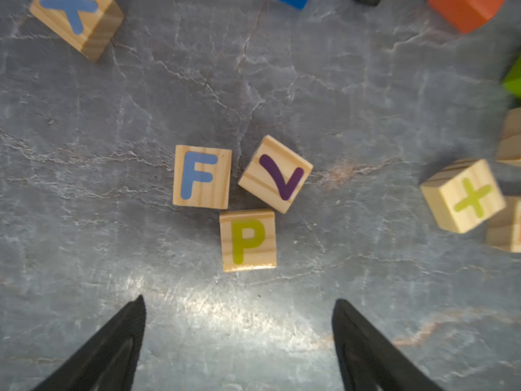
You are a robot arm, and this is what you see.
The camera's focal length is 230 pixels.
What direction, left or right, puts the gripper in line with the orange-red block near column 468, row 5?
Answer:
Right, as far as I can tell.
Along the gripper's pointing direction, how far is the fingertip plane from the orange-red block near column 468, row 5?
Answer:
Looks like 83 mm.
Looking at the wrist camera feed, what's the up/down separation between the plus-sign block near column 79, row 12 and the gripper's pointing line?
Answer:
109 mm up in the wrist view.
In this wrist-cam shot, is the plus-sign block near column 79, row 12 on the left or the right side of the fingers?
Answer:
Left, no doubt.
